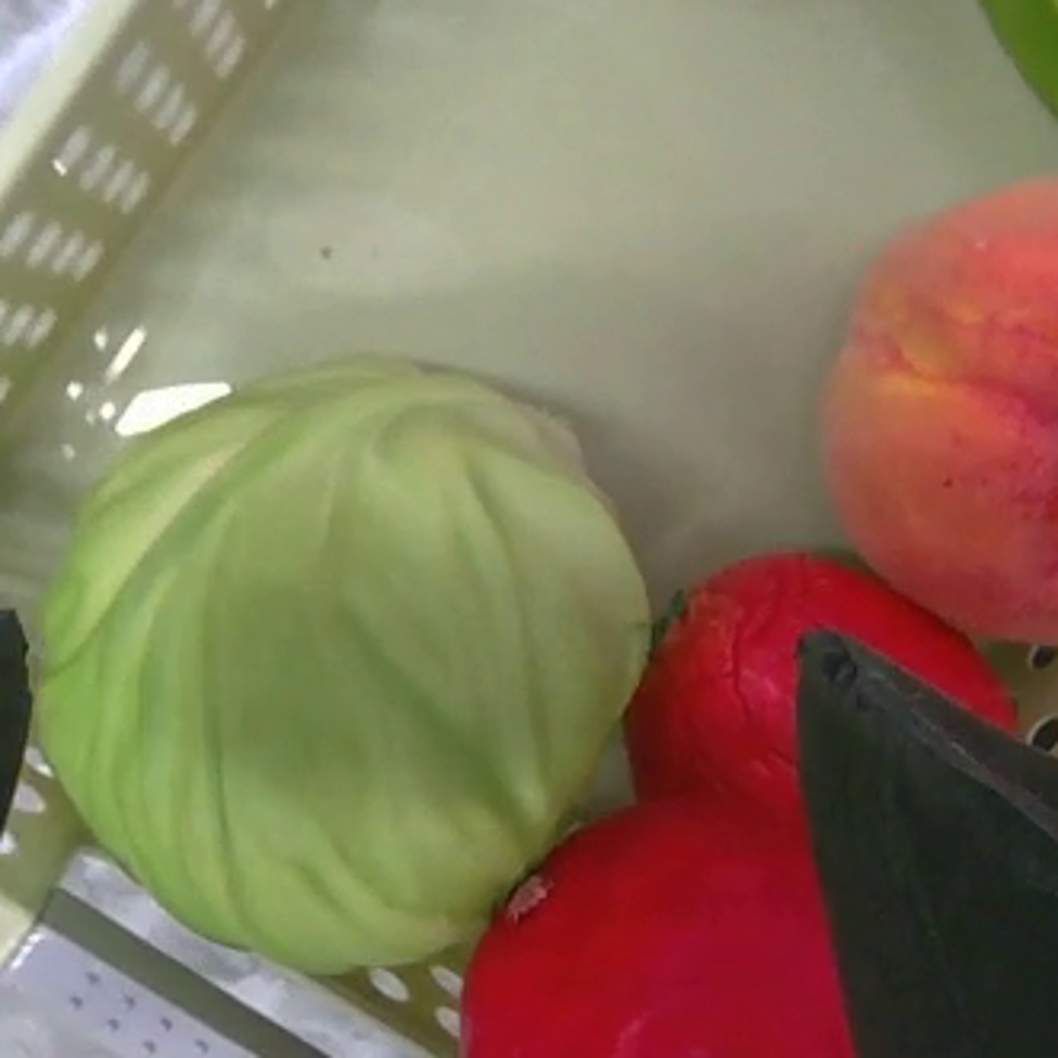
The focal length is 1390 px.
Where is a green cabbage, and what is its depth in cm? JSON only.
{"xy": [340, 640], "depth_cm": 18.9}
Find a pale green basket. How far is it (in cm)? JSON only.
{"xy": [516, 84], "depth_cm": 27.2}
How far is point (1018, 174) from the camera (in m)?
0.281
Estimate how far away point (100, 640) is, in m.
0.204
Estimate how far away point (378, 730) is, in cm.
18.8
